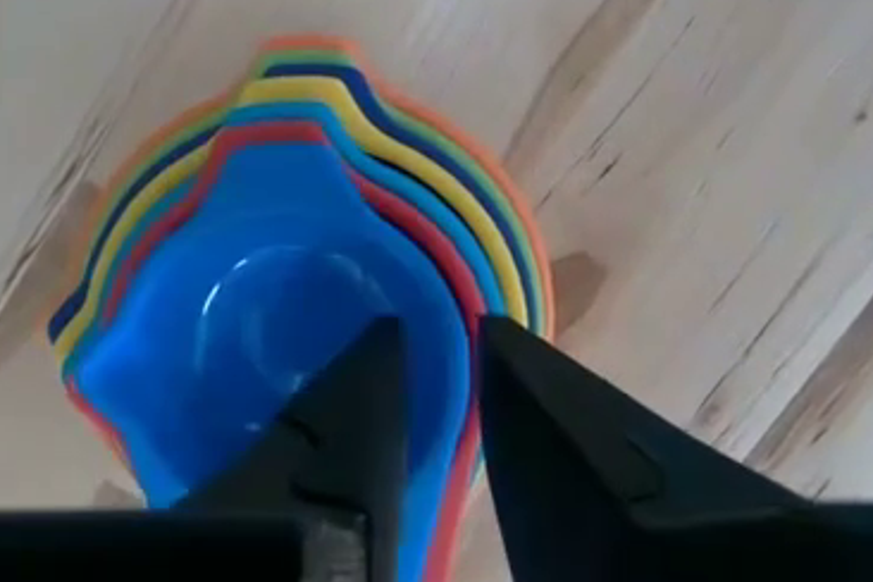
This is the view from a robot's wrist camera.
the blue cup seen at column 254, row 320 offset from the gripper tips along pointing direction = 12 mm.
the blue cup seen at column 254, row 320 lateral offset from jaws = Left: 29 mm.
